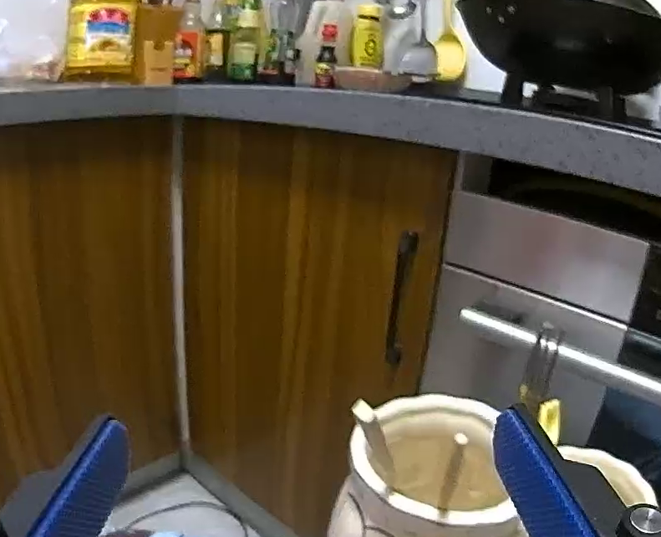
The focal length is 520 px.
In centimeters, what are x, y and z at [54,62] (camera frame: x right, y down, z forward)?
(-59.4, -45.2, 94.0)

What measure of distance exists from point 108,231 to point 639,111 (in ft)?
3.065

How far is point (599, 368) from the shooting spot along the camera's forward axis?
0.377 m

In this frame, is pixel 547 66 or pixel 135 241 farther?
pixel 135 241

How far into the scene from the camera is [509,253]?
46.2 cm

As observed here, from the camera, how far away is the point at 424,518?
16.8 centimetres

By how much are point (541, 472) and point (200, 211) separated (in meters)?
0.736

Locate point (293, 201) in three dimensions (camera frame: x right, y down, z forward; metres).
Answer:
(-0.045, -0.083, 0.634)

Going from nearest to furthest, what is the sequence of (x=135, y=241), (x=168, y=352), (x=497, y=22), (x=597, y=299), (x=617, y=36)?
1. (x=597, y=299)
2. (x=617, y=36)
3. (x=497, y=22)
4. (x=135, y=241)
5. (x=168, y=352)

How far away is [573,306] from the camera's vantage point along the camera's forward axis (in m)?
0.431

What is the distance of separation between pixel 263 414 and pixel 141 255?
1.040 ft

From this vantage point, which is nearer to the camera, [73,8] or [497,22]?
[497,22]

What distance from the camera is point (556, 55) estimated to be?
1.887 ft

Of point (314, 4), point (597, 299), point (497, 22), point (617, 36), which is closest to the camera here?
point (597, 299)

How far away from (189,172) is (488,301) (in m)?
0.503

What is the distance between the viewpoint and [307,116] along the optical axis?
21.85 inches

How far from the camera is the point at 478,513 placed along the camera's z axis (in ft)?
0.549

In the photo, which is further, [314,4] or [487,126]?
[314,4]

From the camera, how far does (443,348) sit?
1.745ft

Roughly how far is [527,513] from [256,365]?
68.4 cm

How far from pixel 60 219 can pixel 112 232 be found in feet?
0.297

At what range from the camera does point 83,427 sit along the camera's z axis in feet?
2.516

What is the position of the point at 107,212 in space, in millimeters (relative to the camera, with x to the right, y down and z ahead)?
(-332, -86, 716)
